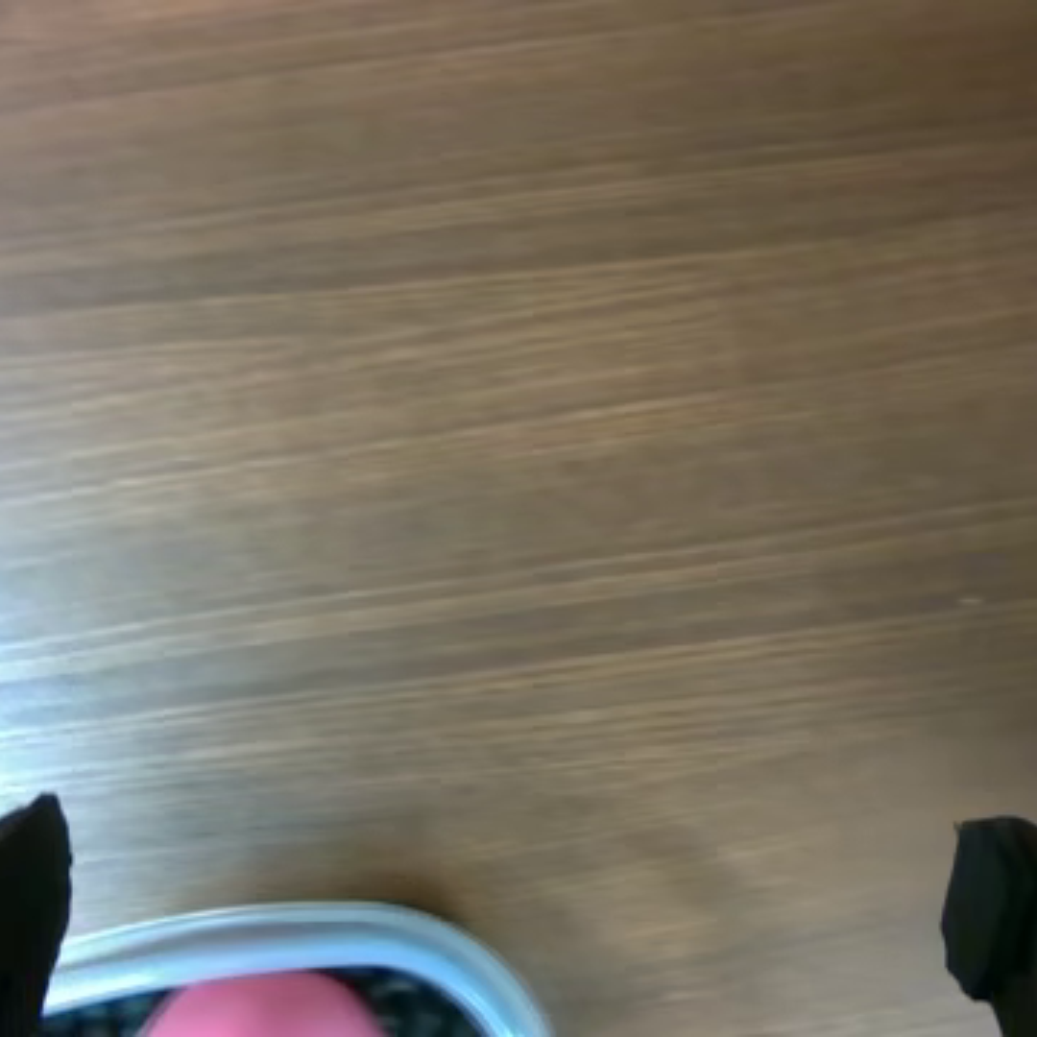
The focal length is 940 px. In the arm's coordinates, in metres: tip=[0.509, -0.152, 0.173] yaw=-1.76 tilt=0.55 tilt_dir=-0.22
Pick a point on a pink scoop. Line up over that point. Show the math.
Pink scoop: pixel (298, 995)
Spot straight below the gripper: (513, 712)
Gap right in the image ~ -0.050 m
Gap up in the image ~ -0.060 m
Image right, in the arm's axes = (cos(yaw), sin(yaw)) = (cos(-1.76), sin(-1.76)) = (-0.188, -0.982)
Image up, in the arm's axes = (-sin(yaw), cos(yaw)) = (0.982, -0.188)
Move = gap right * image right + gap up * image up = -0.050 * (-0.188, -0.982) + (-0.060) * (0.982, -0.188) = (-0.050, 0.060) m
New position = tip + move = (0.509, -0.152) + (-0.050, 0.060) = (0.459, -0.092) m
Length of the move = sqrt((-0.050)**2 + 0.060**2) = 0.078 m
Lined up to begin with (within 0.02 m)? 0.078 >= 0.02, so no
